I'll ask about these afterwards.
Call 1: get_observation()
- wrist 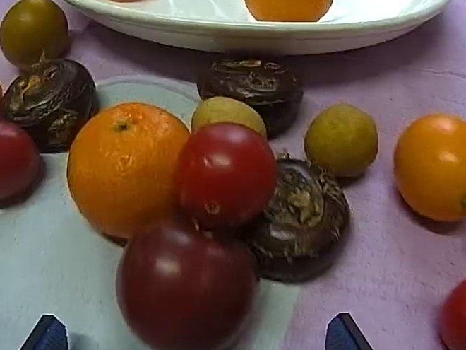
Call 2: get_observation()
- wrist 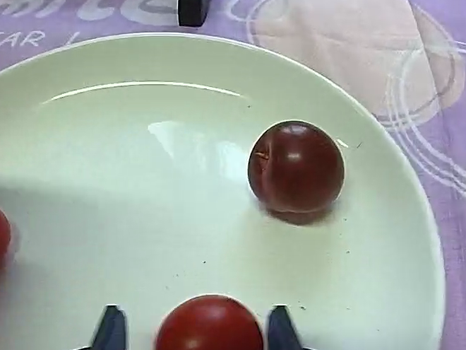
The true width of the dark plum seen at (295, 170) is 4.0cm.
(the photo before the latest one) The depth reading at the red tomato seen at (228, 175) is 11.2cm.
